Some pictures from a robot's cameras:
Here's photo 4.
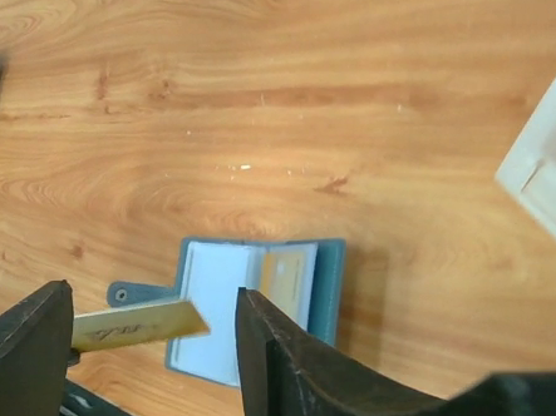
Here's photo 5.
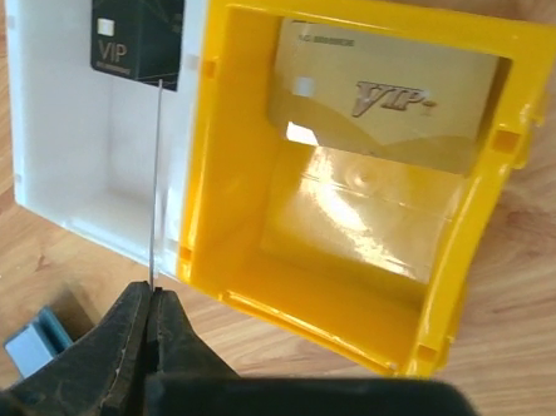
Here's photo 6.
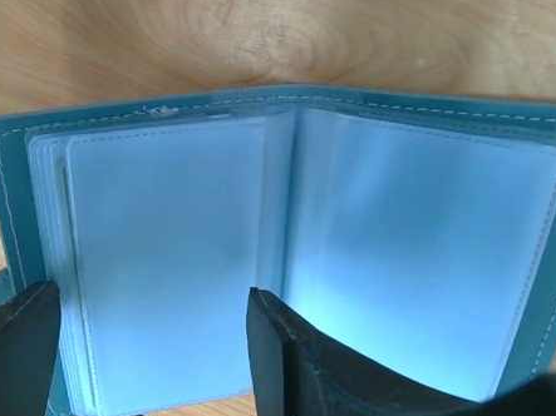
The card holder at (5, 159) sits 12.0 centimetres from the camera.
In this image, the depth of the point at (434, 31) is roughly 13.9 centimetres.
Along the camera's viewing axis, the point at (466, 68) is 14.0 centimetres out.
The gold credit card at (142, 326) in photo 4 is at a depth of 21.1 centimetres.
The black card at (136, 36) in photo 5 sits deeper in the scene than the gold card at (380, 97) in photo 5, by 4.7 centimetres.
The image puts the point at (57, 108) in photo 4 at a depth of 55.6 centimetres.
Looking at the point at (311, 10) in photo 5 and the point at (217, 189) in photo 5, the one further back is the point at (217, 189) in photo 5.
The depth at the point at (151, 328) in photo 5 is 10.3 centimetres.
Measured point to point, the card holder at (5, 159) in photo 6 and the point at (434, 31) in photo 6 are 10.7 centimetres apart.
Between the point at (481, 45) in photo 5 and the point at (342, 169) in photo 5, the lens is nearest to the point at (481, 45) in photo 5.
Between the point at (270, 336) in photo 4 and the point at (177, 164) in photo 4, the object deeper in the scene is the point at (177, 164) in photo 4.
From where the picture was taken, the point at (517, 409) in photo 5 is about 30.3 centimetres away.
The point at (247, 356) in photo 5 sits 37.1 centimetres from the camera.
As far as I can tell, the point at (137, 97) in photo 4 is 49.1 centimetres from the camera.
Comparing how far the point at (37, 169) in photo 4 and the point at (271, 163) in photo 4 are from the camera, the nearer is the point at (271, 163) in photo 4.
